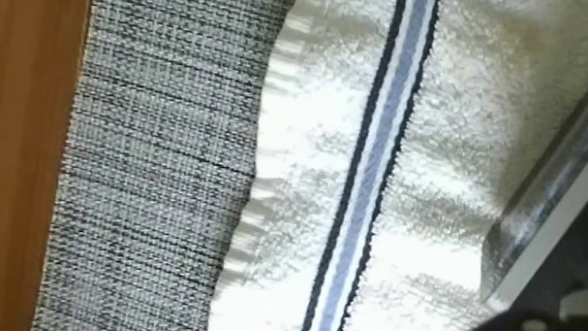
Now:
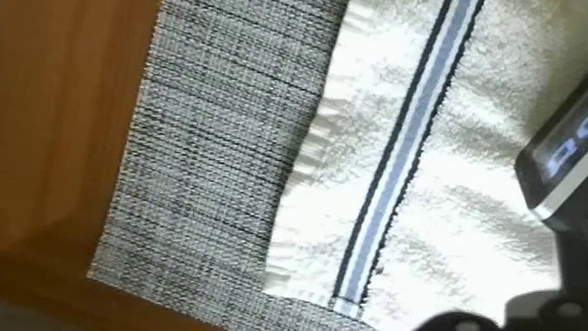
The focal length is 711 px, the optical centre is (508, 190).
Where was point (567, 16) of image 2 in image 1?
[532, 51]
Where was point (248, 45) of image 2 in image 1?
[171, 123]
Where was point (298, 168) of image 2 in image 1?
[229, 265]
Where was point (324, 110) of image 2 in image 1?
[257, 192]
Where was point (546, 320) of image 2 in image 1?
on the gripper
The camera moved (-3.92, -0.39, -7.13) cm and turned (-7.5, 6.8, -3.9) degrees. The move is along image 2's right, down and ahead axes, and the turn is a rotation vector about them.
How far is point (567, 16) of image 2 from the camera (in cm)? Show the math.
In image 1: (532, 51)
Lens distortion: small
Corrected for the turn = (532, 51) rotated by (7.5, -6.8, 3.9) degrees = (460, -50)
Shift in x = 460 - 567 = -107 px
Pixels from centre = 460 - 508 = -48 px
Depth = (focal length × move right - pixels from centre × move ahead) / shift = (711 × (-3.92) - (-48) × (-7.13)) / (-107) = (-2787.12 - 342.24) / (-107) = -3129.36 / (-107) = 29.2 cm
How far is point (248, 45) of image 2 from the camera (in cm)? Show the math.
In image 1: (171, 123)
Lens distortion: small
Corrected for the turn = (171, 123) rotated by (7.5, -6.8, 3.9) degrees = (60, -9)
Shift in x = 60 - 248 = -188 px
Pixels from centre = 60 - 508 = -448 px
Depth = (focal length × move right - pixels from centre × move ahead) / shift = (711 × (-3.92) - (-448) × (-7.13)) / (-188) = (-2787.12 - 3194.24) / (-188) = -5981.36 / (-188) = 31.8 cm
